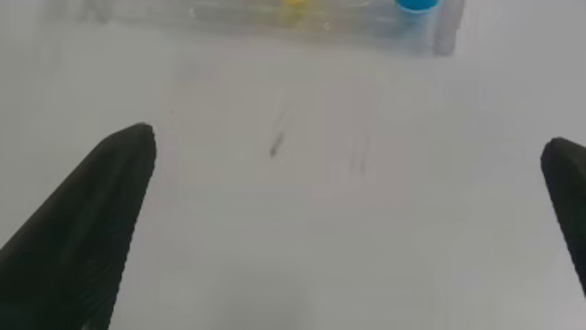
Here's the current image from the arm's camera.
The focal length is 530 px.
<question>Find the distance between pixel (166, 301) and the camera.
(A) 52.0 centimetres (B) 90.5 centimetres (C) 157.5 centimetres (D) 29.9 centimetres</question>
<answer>D</answer>
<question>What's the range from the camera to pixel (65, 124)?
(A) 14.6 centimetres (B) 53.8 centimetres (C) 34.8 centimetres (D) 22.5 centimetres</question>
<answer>C</answer>
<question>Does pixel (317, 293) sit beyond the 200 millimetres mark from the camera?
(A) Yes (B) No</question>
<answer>A</answer>
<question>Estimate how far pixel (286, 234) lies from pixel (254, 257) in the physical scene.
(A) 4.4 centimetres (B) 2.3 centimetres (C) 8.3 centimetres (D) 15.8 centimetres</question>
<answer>B</answer>
